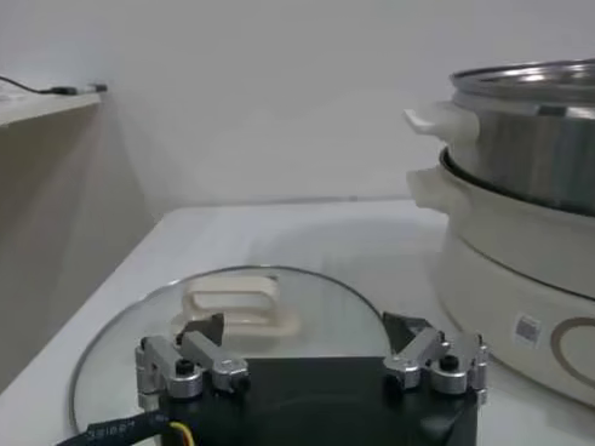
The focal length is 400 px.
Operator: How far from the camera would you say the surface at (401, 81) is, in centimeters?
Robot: 62.7 cm
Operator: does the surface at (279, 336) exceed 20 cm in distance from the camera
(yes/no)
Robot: yes
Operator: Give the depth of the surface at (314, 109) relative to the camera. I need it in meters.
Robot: 0.651 m
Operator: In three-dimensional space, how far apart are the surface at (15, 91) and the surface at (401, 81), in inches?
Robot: 23.9 in
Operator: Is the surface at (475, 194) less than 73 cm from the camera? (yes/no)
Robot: yes
